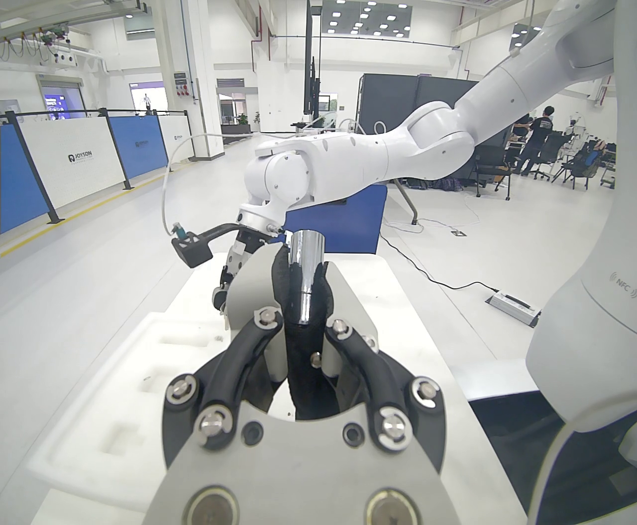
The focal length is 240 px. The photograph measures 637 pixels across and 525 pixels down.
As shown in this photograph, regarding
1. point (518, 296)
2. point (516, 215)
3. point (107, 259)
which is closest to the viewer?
point (518, 296)

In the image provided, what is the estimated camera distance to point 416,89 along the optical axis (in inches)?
125.56

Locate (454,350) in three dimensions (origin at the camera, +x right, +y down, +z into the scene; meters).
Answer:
(0.785, 0.438, 1.220)

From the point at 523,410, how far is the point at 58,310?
2.31 metres

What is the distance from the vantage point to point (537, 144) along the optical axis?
14.490 ft

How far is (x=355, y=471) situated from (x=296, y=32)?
8.33 meters

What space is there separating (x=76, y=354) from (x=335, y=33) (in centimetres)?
795.5

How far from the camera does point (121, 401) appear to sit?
13.13 inches

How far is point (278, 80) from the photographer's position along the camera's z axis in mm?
6272

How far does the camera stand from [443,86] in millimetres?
3166

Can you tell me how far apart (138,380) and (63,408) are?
99.1 centimetres

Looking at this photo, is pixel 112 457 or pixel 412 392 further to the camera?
pixel 112 457

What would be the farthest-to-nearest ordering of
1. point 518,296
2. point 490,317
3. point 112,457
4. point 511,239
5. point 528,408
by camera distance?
1. point 511,239
2. point 518,296
3. point 490,317
4. point 528,408
5. point 112,457

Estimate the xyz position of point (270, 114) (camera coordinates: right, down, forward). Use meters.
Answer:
(-0.962, -4.354, 6.676)

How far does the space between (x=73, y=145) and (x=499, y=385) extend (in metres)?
4.47

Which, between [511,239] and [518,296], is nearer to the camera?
[518,296]

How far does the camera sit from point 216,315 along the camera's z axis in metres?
0.55

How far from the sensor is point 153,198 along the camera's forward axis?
3.35 metres

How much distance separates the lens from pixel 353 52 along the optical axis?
574.6 cm

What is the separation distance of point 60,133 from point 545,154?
8.09 metres

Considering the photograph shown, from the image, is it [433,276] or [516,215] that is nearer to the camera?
[433,276]

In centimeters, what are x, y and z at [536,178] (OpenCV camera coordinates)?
(494.5, -188.8, 475.3)

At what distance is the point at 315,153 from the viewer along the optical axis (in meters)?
0.37
